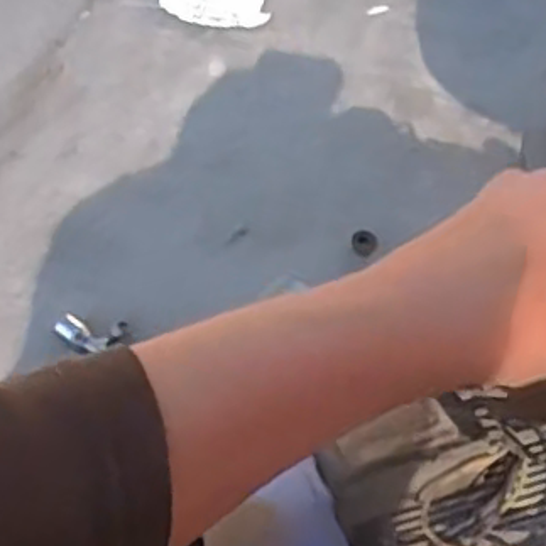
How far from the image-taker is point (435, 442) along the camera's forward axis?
0.334m

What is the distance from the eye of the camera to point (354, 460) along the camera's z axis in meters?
0.328

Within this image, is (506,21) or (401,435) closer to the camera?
(401,435)

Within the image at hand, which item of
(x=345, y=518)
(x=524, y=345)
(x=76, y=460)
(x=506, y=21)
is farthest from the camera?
(x=506, y=21)

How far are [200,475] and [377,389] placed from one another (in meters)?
0.057

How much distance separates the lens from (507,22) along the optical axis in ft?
3.689

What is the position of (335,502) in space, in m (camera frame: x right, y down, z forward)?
(0.021, 0.078, 0.325)

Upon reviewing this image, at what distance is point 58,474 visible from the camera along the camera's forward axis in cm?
22.9

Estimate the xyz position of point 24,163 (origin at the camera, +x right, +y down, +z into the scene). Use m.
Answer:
(-0.276, -0.122, 1.037)

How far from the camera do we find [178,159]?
3.432ft

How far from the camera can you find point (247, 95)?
1.084m

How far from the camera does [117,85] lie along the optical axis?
109.7 centimetres

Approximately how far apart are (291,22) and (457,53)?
0.197 meters

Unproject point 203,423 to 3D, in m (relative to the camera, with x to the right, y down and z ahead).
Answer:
(-0.018, 0.039, 0.244)

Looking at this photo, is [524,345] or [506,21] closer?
[524,345]

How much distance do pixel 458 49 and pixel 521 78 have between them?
80mm

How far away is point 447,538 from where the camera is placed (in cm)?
33.0

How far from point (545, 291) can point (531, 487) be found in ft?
0.327

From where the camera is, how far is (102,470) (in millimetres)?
232

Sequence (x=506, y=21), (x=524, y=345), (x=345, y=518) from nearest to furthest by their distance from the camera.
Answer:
(x=524, y=345) → (x=345, y=518) → (x=506, y=21)

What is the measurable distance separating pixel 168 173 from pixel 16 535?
2.716 ft

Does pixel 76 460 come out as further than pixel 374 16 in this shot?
No

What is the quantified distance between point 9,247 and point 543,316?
790 mm
